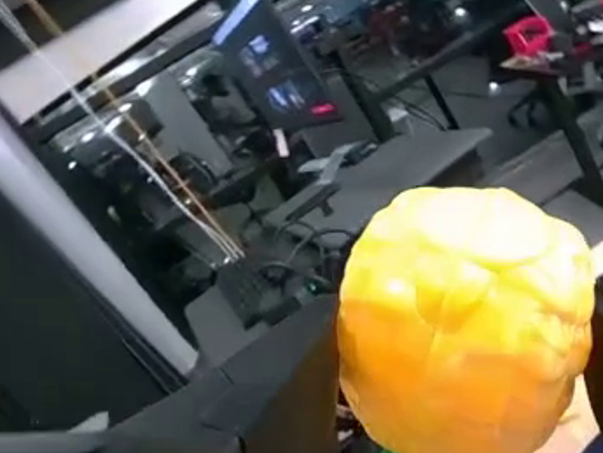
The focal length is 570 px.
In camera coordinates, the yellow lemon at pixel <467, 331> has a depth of 8cm.
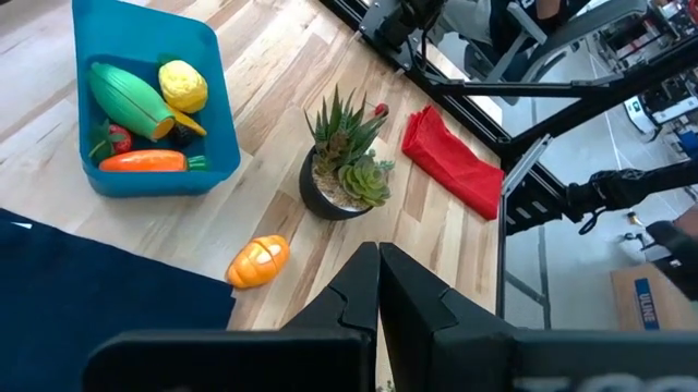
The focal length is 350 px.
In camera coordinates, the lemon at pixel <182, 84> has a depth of 36cm.
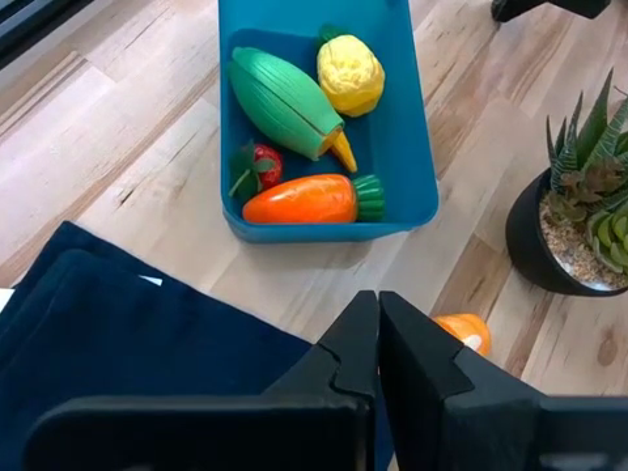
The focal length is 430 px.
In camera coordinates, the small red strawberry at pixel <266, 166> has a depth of 26cm.
